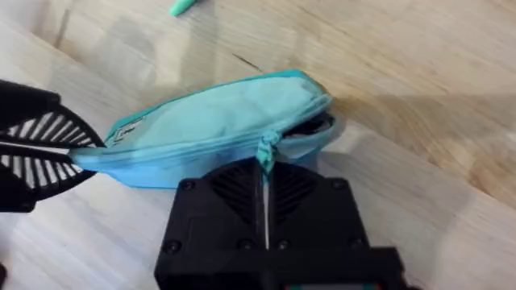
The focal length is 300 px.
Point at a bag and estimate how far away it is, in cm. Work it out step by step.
Pixel: (259, 117)
Endpoints: (75, 163), (324, 111)
Span in pixels = sqrt((324 - 75)^2 + (163 - 111)^2) = 254 px
Physical span ≈ 19.3 cm
Depth = focal length * physical span / span in pixels = 300 * 19.3 / 254 = 22.8 cm
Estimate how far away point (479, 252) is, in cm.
24.4
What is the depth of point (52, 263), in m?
0.362
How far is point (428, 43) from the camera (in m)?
0.244
